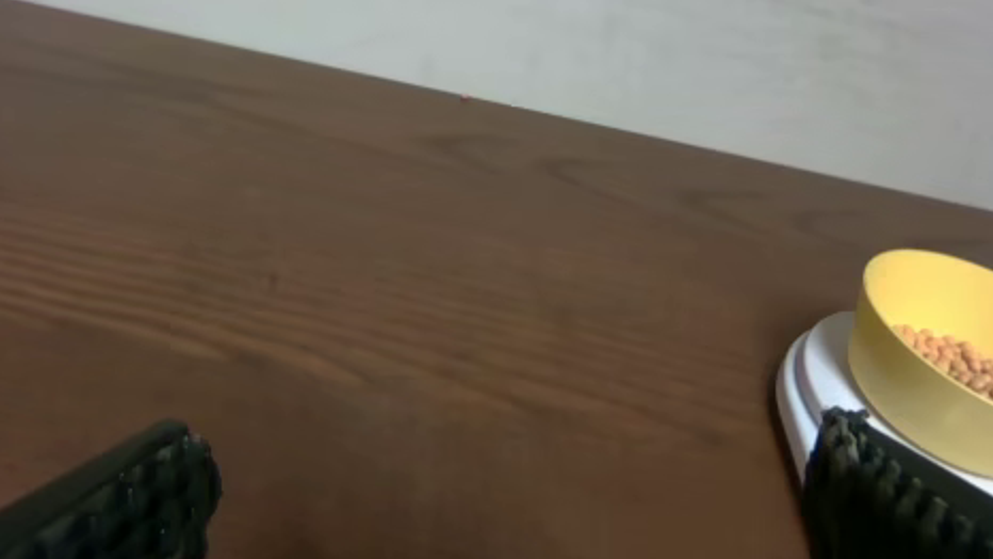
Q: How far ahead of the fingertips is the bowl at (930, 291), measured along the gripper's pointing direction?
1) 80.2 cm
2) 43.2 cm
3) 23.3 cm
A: 3
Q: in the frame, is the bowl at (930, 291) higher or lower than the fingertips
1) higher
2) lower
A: 1
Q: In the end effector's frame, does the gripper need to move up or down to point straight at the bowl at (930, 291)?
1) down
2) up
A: 1
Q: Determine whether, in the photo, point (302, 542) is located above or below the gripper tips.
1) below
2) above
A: 1
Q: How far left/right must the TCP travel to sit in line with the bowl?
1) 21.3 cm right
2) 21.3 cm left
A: 1
